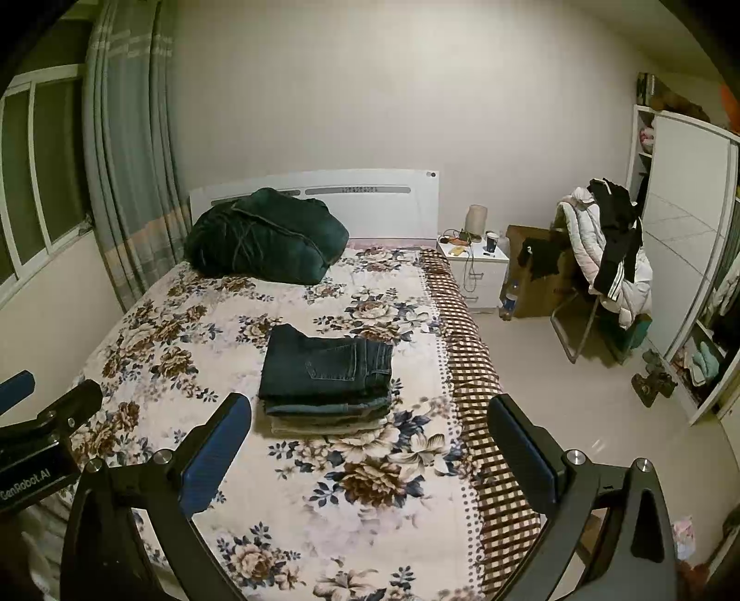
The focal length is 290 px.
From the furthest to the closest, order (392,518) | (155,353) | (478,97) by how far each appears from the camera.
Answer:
1. (478,97)
2. (155,353)
3. (392,518)

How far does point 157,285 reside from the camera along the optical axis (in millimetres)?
1387

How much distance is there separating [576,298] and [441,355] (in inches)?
62.06

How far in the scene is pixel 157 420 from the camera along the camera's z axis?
69.1 cm

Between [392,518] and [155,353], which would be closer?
[392,518]

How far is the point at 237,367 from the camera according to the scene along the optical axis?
90.3cm

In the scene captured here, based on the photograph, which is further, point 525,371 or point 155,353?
point 525,371

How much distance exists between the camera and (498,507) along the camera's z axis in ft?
1.640

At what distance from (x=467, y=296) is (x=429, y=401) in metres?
1.292

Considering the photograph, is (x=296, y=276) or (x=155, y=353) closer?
(x=155, y=353)

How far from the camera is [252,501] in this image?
54.2 cm

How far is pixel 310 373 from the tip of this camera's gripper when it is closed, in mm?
558

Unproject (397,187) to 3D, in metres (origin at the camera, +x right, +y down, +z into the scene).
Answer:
(0.202, -0.810, 1.721)

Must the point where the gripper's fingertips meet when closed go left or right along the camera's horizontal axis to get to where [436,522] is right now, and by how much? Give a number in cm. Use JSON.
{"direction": "right", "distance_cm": 15.7}

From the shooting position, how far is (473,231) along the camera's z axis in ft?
6.221

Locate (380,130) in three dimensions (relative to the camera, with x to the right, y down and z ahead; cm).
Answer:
(9.0, -114.0, 152.2)

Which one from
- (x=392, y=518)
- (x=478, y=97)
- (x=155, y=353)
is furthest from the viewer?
(x=478, y=97)

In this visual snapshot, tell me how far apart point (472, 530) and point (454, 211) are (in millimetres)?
1861

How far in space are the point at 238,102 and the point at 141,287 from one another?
1372mm

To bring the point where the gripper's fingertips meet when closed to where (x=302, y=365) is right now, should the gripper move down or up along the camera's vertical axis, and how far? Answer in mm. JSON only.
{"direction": "down", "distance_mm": 95}

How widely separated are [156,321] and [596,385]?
8.511 feet

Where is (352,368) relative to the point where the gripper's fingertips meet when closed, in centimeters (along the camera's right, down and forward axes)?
(-3.5, 9.5, 52.9)

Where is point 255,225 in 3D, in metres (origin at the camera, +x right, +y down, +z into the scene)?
(-0.588, -0.459, 1.373)

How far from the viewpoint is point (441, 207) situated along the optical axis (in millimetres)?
1825

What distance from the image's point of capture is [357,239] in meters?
1.901

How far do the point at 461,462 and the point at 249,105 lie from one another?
214.5 cm

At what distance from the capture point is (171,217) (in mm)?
1626
